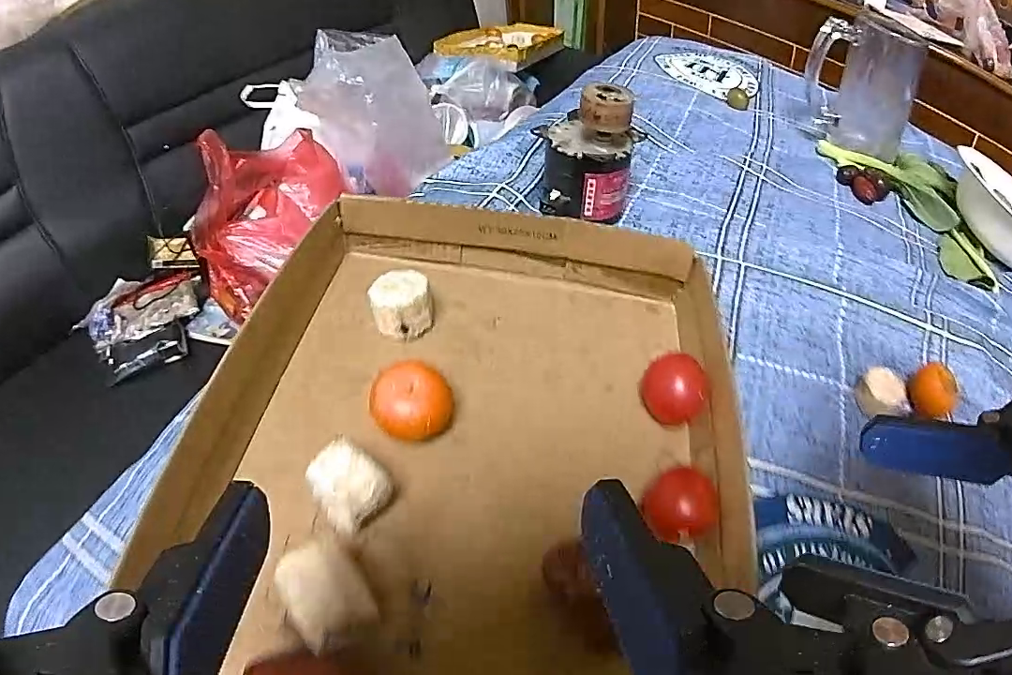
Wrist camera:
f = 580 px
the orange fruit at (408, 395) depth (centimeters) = 22.6
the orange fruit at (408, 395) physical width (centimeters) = 3.3
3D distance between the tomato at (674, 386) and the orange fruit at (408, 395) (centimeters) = 11.6
